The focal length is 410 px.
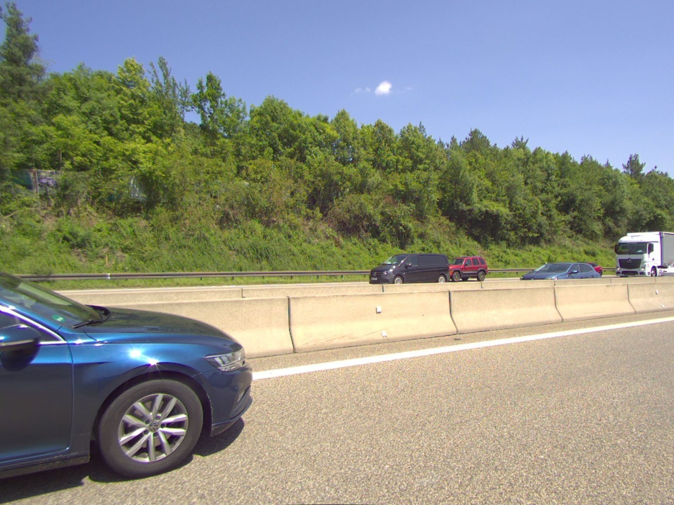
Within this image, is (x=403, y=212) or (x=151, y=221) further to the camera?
(x=403, y=212)

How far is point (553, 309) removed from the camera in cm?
993

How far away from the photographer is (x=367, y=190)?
148ft

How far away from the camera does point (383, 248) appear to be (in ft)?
131

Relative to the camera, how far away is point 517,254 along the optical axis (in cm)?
4889

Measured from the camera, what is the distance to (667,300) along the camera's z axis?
13.0m

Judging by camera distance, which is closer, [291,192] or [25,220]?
[25,220]

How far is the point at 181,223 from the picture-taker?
111ft

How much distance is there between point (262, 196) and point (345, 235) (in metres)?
9.18

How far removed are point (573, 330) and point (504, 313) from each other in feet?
4.36

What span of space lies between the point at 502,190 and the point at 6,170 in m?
49.3

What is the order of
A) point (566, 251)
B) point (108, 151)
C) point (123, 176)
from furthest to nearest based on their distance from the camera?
point (566, 251) > point (108, 151) > point (123, 176)

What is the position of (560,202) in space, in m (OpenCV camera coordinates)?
(34.53, -7.44, 64.19)

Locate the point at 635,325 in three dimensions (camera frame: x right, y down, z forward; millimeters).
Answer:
(6475, 1537, 9028)

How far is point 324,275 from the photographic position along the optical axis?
1136 inches

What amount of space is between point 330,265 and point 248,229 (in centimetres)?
953

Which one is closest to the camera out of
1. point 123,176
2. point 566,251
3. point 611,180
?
point 123,176

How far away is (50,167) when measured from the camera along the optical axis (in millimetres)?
30658

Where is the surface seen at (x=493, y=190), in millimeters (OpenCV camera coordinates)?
(19247, -7373, 51194)

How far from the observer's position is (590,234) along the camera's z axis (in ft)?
209

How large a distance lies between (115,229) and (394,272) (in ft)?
66.1

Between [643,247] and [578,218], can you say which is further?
[578,218]

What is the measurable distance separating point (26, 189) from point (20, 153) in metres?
2.48
